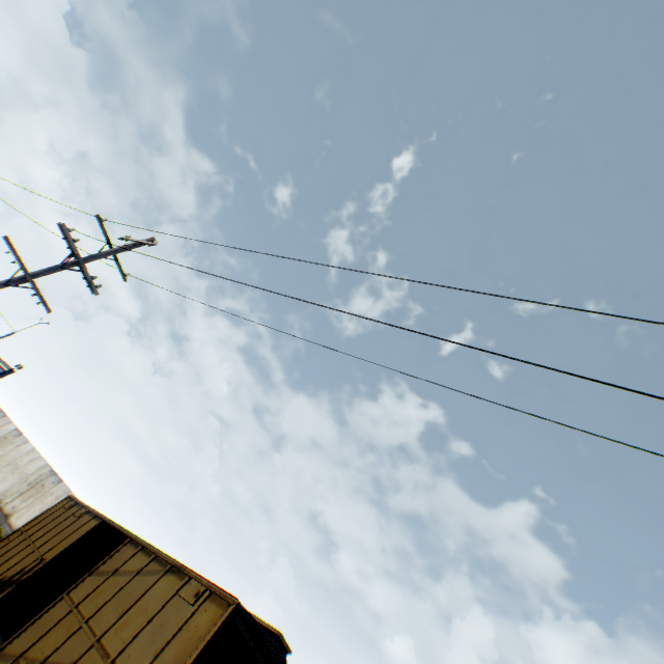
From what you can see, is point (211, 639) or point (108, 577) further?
point (108, 577)

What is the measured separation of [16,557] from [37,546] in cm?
65

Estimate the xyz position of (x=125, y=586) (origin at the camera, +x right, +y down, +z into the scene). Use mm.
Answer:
(-4593, 5652, 7367)

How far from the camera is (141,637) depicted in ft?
19.4

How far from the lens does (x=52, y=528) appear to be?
11656 millimetres

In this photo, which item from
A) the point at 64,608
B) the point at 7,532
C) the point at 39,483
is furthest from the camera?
the point at 39,483

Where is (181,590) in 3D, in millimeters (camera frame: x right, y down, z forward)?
(-2971, 5095, 6535)

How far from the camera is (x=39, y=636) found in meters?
6.89

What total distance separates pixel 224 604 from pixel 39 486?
22.9m

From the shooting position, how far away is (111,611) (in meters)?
6.82

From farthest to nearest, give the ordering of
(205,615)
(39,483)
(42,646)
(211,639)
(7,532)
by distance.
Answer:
(39,483) > (7,532) > (42,646) > (205,615) > (211,639)

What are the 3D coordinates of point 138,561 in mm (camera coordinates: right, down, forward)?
(-4672, 5548, 8016)

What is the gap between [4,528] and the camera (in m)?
18.7

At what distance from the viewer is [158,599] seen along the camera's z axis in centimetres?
663

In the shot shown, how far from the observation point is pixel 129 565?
8.01 metres

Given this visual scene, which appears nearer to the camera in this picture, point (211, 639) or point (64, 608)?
point (211, 639)

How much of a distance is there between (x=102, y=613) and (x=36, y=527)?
27.8 feet

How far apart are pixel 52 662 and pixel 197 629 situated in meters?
3.20

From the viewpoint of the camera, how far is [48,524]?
12219mm

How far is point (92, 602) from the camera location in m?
7.31

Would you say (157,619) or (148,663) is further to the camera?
(157,619)

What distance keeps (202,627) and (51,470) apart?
77.0ft

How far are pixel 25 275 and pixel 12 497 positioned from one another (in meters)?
19.4
